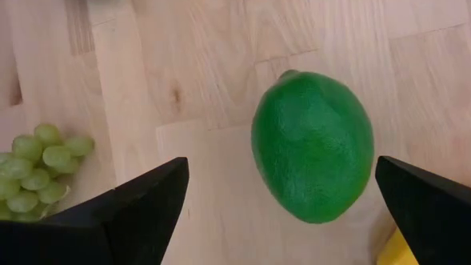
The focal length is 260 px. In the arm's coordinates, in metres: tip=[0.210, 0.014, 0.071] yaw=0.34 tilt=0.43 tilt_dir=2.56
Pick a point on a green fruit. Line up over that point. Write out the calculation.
Green fruit: pixel (312, 125)
Going straight down, the gripper lands at: (287, 160)
Offset right in the picture ≈ 0.011 m
Offset up in the picture ≈ 0.017 m
Picture right, in the arm's axes = (cos(yaw), sin(yaw)) = (cos(0.34), sin(0.34)) = (0.943, 0.333)
Picture up, in the arm's axes = (-sin(yaw), cos(yaw)) = (-0.333, 0.943)
Move = offset right × picture right + offset up × picture up = 0.011 × (0.943, 0.333) + 0.017 × (-0.333, 0.943) = (0.005, 0.020) m
Target = tip + move = (0.210, 0.014) + (0.005, 0.020) = (0.215, 0.034) m
Distance to move = √(0.005² + 0.020²) = 0.021 m
Lined up before the move (within 0.02 m)? 0.021 ≥ 0.02, so no
